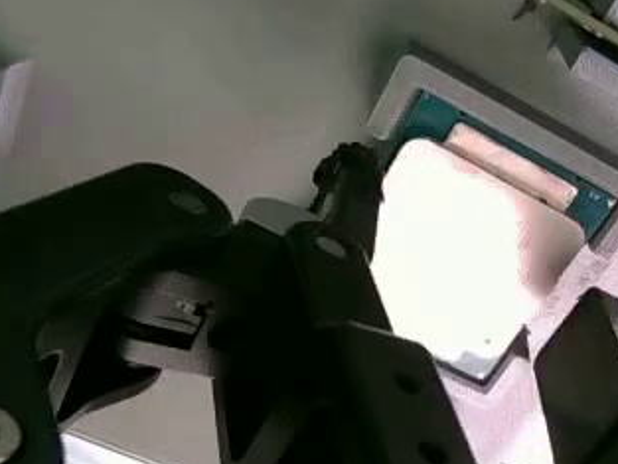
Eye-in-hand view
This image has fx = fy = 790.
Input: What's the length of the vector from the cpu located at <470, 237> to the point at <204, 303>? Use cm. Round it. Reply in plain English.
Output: Around 7 cm.
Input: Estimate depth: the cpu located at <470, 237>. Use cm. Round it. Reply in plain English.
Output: 16 cm, roughly.
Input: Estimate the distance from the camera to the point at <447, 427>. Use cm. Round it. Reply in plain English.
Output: I'd say 8 cm.
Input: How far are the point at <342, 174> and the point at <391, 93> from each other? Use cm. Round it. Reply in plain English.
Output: My estimate is 2 cm.
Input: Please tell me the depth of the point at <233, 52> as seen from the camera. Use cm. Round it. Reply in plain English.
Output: That's 17 cm.
